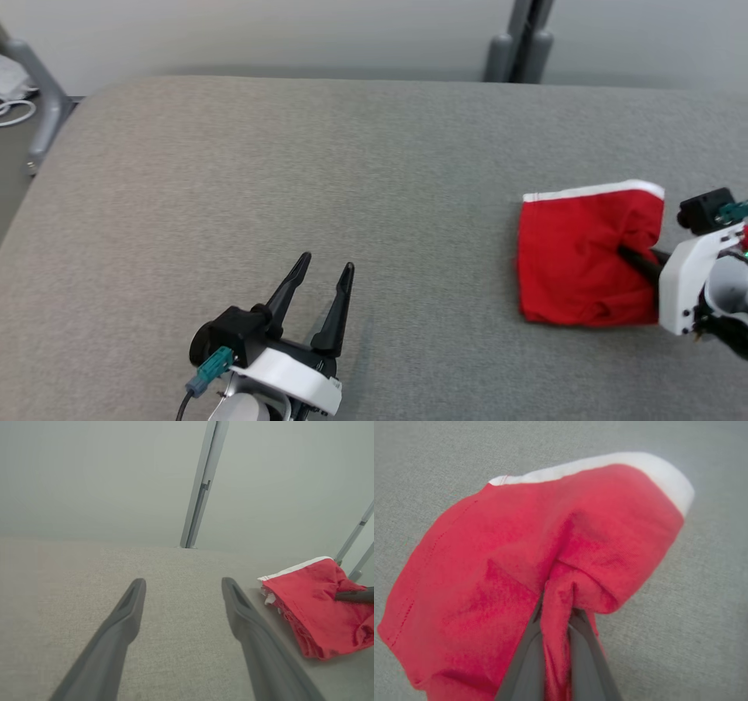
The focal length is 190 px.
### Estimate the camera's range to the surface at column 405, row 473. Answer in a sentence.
The surface at column 405, row 473 appears at a camera distance of 23.6 centimetres.

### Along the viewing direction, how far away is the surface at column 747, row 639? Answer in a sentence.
Measured from the camera, the surface at column 747, row 639 is 12.2 centimetres away.

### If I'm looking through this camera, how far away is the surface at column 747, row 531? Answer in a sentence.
In this image, the depth of the surface at column 747, row 531 is roughly 15.8 centimetres.

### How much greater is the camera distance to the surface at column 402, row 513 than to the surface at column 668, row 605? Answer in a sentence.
The surface at column 402, row 513 is more remote from the camera than the surface at column 668, row 605 by 6.9 centimetres.

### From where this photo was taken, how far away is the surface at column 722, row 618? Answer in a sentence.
Looking through the camera, the surface at column 722, row 618 is about 12.9 centimetres away.

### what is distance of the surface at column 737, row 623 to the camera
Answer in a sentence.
From the lens, the surface at column 737, row 623 is about 12.7 centimetres away.

